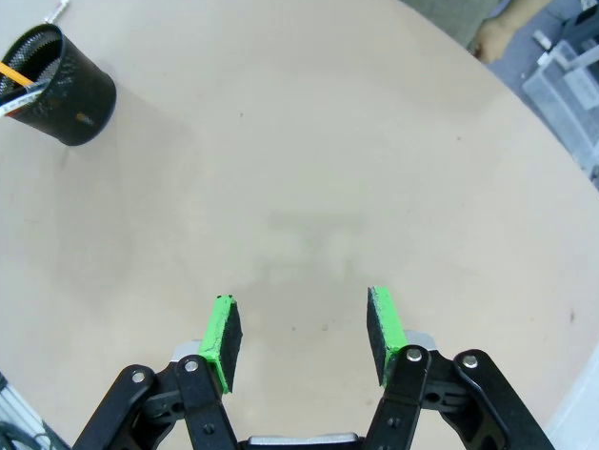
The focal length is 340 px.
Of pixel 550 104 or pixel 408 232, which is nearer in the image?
pixel 408 232

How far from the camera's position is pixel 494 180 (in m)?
0.289

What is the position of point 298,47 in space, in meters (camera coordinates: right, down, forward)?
(-0.001, -0.164, 0.290)

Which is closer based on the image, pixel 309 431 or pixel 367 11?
pixel 309 431

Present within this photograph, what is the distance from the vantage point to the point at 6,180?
275mm

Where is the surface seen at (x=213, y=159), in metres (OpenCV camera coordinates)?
(-0.072, -0.055, 0.282)

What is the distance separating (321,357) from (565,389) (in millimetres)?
303

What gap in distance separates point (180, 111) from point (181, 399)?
0.260 metres

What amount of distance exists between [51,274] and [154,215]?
128mm

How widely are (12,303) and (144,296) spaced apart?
171 mm

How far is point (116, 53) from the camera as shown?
0.286 metres

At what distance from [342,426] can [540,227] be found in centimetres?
27.3

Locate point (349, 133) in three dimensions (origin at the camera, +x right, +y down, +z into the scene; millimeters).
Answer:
(42, -78, 287)

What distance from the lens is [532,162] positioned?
29.2cm

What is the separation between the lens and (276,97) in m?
0.287

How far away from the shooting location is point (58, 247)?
10.77 inches

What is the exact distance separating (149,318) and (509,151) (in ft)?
1.214

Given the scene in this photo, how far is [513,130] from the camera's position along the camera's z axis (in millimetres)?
293

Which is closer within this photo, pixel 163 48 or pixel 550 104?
pixel 163 48

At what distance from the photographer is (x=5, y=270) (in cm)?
27.0

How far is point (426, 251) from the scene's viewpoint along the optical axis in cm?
28.4
